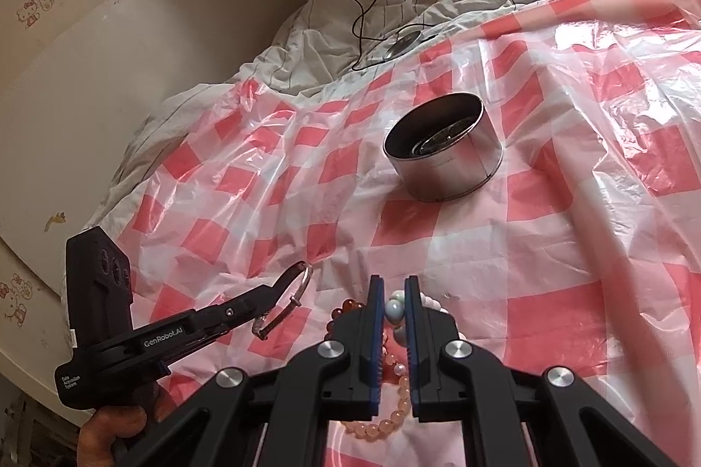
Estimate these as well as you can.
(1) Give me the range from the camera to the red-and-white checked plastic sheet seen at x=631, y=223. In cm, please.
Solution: Estimated at 13cm.
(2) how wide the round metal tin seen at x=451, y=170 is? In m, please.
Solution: Looks like 0.09m.
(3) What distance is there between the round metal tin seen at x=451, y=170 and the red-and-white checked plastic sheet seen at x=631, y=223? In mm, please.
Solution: It's about 146mm.
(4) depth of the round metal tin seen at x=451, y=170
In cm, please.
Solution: It's roughly 25cm from the lens.
